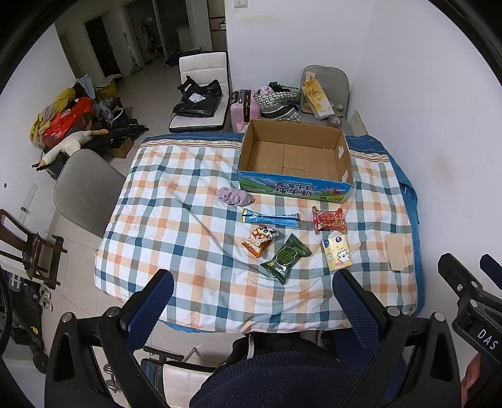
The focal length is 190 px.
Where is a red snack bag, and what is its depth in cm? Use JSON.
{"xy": [325, 220], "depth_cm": 53.5}
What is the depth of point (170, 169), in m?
0.638
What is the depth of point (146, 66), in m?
3.122
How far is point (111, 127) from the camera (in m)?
1.506
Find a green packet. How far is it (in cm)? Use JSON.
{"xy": [293, 249], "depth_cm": 48.5}
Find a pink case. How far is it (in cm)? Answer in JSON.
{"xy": [239, 126], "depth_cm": 133.0}
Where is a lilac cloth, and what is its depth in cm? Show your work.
Location: (231, 196)
Edge pixels: (216, 194), (254, 199)
Size in pixels = √((254 - 216)² + (199 - 194)²) = 38 px
True size ≈ 11.4 cm
Distance = focal length · true size / size in pixels = 190 · 11.4 / 38 = 57.0 cm
